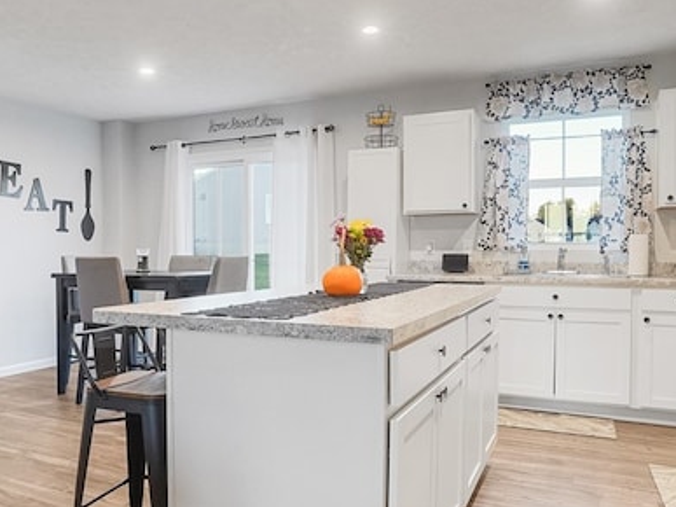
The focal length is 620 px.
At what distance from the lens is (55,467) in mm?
3087

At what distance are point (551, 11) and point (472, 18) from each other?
1.40 feet

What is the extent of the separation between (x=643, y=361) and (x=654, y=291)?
1.48 feet

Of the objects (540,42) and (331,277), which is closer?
(331,277)

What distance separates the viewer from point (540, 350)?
439cm

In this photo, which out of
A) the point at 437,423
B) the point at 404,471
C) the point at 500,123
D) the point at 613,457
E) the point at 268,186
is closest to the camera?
the point at 404,471

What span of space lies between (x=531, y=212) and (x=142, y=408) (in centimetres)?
387

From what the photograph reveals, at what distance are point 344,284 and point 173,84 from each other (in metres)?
3.33

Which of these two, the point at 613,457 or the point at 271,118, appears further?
the point at 271,118

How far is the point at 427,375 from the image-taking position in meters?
1.92

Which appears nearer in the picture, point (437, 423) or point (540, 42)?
point (437, 423)

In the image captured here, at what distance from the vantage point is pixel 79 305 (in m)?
4.23

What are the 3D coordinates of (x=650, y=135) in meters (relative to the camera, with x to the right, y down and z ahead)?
(2.21, -0.85, 4.65)

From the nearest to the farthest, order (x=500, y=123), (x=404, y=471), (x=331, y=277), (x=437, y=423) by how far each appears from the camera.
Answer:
(x=404, y=471) → (x=437, y=423) → (x=331, y=277) → (x=500, y=123)

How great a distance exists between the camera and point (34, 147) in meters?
5.65

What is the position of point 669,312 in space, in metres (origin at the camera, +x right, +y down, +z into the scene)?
(2.06, 0.36, 4.12)

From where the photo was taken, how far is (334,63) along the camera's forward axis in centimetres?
460

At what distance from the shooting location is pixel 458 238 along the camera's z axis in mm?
5188

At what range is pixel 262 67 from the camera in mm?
4639

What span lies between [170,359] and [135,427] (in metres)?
0.57

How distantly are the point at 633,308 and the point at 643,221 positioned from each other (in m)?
0.80

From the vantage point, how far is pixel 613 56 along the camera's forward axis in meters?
4.58

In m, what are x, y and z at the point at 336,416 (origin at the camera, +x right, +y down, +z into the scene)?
(-0.01, 0.42, 1.60)
